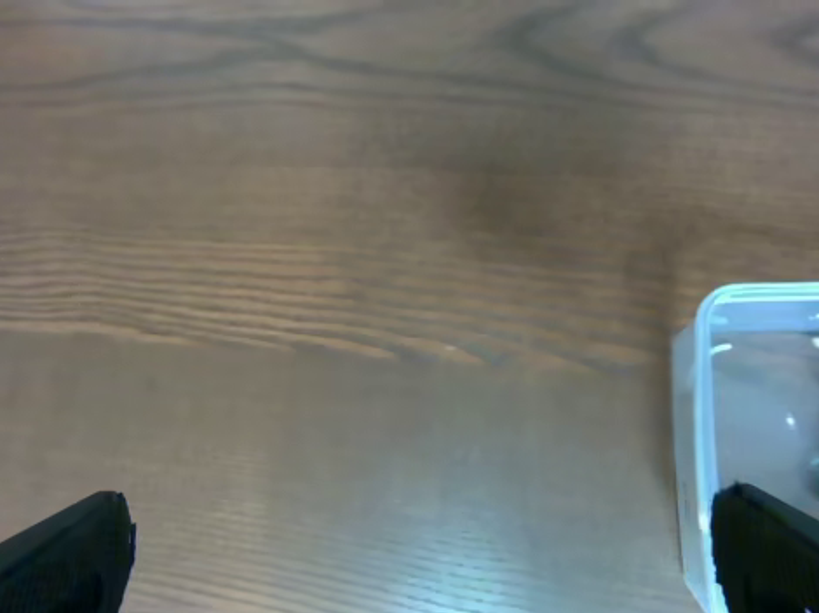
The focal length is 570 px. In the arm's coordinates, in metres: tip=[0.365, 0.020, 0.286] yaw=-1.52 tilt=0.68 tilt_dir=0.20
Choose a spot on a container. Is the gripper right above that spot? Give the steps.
Container: pixel (767, 389)
Going straight down, the gripper lands at: (488, 461)
Error right in the image ~ 0.181 m
Error up in the image ~ 0.047 m
Image right, in the arm's axes = (cos(yaw), sin(yaw)) = (cos(-1.52), sin(-1.52)) = (0.051, -0.999)
Image up, in the arm's axes = (-sin(yaw), cos(yaw)) = (0.999, 0.051)
Move = error right * image right + error up * image up = 0.181 * (0.051, -0.999) + 0.047 * (0.999, 0.051) = (0.056, -0.178) m
Target = tip + move = (0.365, 0.020) + (0.056, -0.178) = (0.421, -0.158) m
Distance to move = sqrt(0.056**2 + (-0.178)**2) = 0.187 m
Lined up (within 0.02 m)? 0.187 >= 0.02, so no
